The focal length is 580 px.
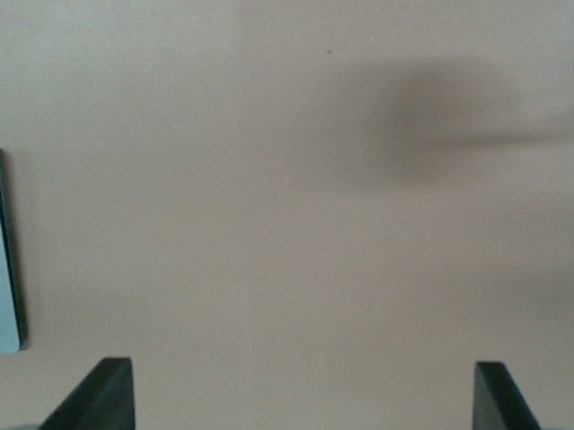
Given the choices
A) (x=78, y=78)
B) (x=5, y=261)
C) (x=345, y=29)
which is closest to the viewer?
(x=345, y=29)

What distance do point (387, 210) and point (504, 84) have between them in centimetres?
16.7

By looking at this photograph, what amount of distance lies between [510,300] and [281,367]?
0.246 meters

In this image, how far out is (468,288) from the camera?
58.1 centimetres

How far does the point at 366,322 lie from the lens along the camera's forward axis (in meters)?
0.600

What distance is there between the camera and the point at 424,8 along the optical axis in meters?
0.524

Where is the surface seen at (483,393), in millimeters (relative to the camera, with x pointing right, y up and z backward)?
(47, -43, -139)

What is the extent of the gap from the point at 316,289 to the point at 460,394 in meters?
0.188

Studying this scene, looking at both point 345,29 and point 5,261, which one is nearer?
point 345,29

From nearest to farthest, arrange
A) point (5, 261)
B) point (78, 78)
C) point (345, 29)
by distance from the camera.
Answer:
point (345, 29), point (78, 78), point (5, 261)

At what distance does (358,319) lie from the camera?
1.967ft

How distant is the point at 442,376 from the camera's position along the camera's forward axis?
23.81 inches

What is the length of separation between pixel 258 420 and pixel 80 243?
25.9 cm

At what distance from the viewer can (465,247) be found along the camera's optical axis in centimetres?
57.2

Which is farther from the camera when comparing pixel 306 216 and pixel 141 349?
pixel 141 349

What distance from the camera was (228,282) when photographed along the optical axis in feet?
1.981

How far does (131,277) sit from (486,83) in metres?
0.403

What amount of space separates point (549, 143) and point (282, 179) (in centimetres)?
26.4

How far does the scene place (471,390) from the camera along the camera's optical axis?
1.986 feet

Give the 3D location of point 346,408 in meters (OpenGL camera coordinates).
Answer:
(0.064, -0.202, -0.623)

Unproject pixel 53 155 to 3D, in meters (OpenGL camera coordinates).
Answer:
(-0.228, 0.060, -0.591)

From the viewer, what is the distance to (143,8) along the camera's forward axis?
550 millimetres
